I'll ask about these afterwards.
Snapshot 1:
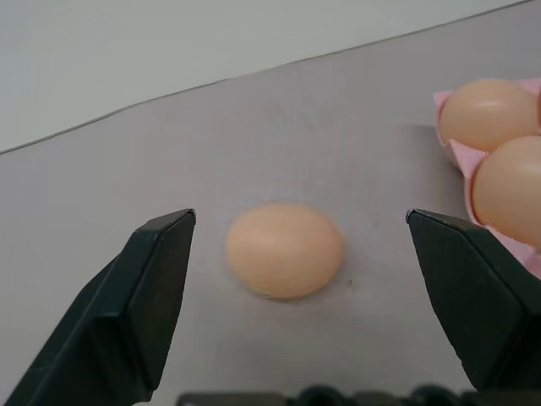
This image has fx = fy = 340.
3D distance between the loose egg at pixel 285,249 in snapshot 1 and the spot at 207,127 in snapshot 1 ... 121 mm
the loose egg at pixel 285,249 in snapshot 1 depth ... 126 mm
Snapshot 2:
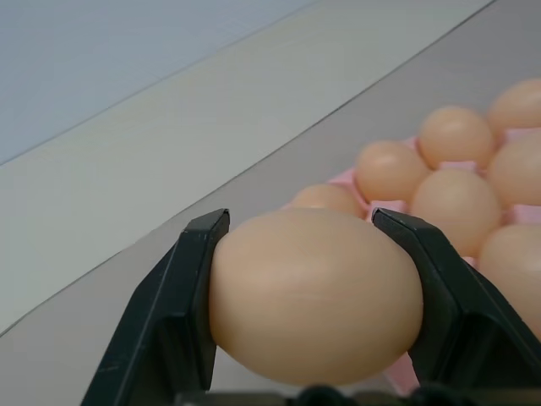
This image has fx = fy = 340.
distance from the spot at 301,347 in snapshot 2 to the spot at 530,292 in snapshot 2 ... 93 mm
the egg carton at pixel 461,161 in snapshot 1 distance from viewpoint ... 145 mm
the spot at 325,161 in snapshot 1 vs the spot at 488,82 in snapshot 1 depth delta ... 38 mm
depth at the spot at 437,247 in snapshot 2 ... 73 mm
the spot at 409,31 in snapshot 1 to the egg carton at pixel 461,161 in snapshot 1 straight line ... 165 mm
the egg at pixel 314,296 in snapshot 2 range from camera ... 64 mm
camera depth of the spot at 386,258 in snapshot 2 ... 70 mm
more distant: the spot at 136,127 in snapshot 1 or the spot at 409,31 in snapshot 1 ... The spot at 409,31 in snapshot 1
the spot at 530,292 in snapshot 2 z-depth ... 109 mm
